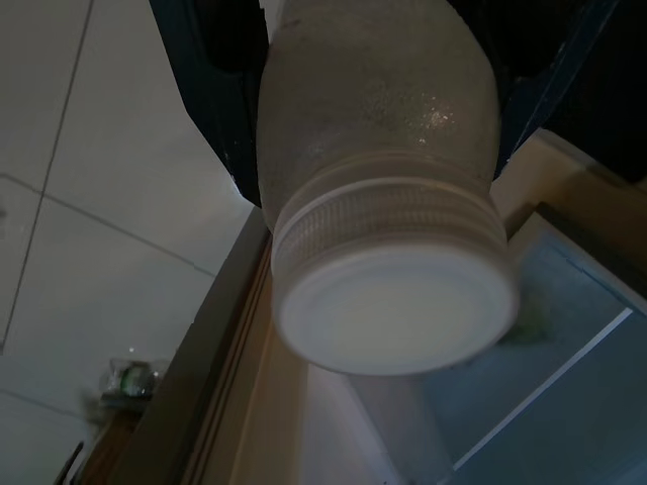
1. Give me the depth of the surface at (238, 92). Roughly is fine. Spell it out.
seven centimetres
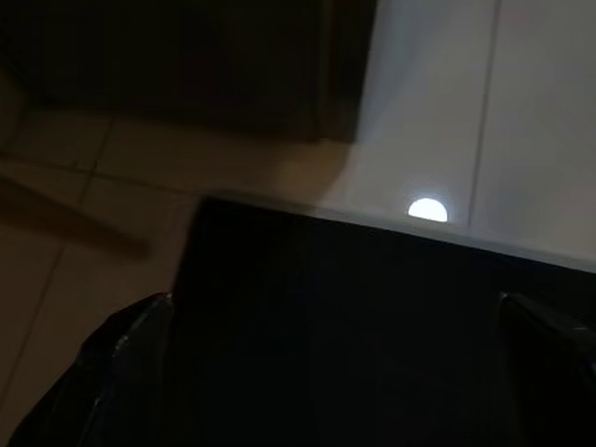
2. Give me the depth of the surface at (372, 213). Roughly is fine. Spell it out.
eighty-six centimetres
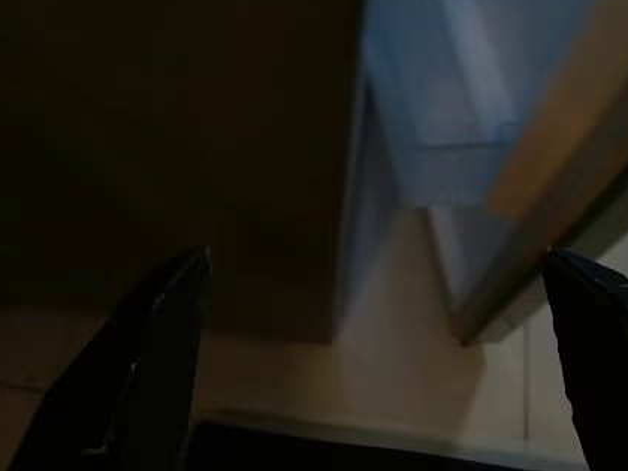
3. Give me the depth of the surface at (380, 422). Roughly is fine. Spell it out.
seventy-seven centimetres
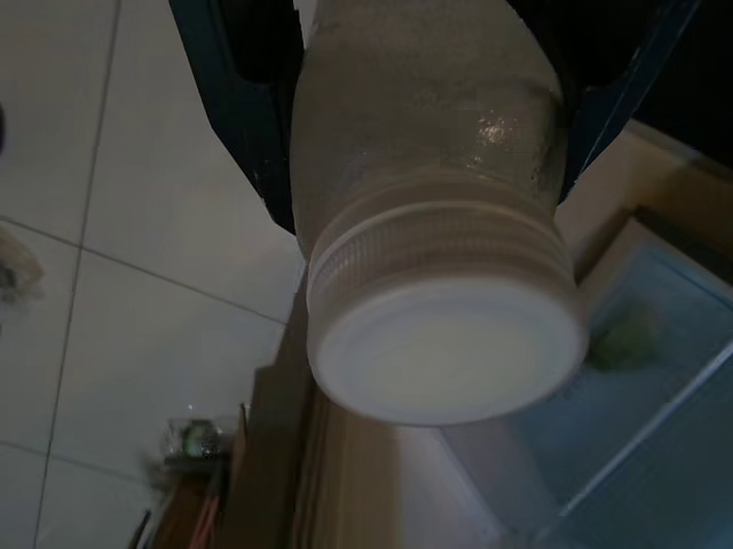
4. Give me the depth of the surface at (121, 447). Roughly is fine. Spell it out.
ninety-eight centimetres
